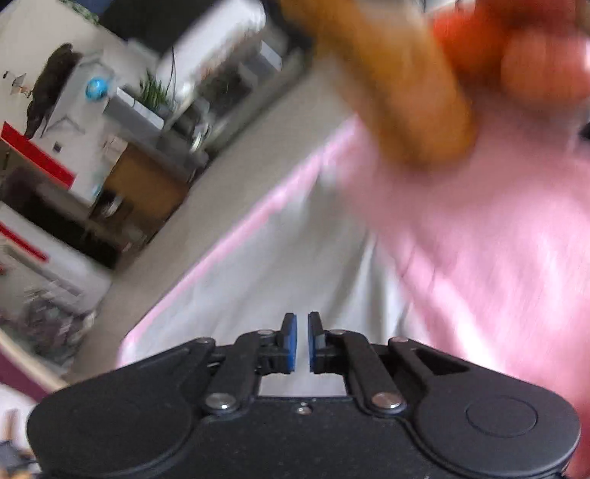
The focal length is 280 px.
Is distance camera to the surface at 338,321 smaller than 0.3 m? Yes or no?
Answer:
Yes
Estimate the distance between the camera and the surface at 225,74. (Unit: meters)
Answer:
Roughly 1.72 m.
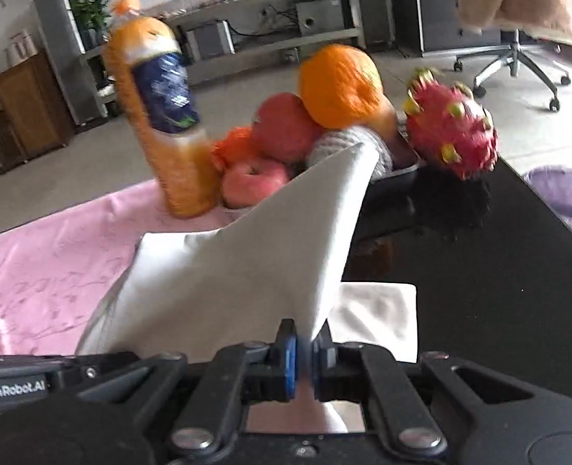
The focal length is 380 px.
Is distance camera to the surface at 559,190 smaller than 1 m? Yes or no?
Answer:
Yes
Estimate the distance between the camera and the surface at 428,150. (Unit: meters)
Answer:
Roughly 0.41 m.
